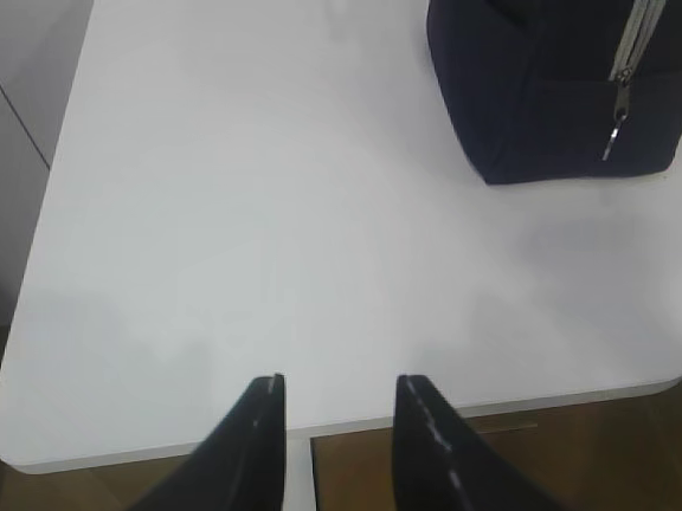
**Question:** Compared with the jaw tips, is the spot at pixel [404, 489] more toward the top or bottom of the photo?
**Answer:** Bottom.

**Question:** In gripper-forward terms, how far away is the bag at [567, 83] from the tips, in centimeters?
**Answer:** Approx. 27 centimeters.

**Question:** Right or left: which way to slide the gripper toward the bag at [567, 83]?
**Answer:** Right.

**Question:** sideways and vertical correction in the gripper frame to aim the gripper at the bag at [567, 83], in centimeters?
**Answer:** Right 14 centimeters / up 5 centimeters.

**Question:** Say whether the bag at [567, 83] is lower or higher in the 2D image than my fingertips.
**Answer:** Higher.

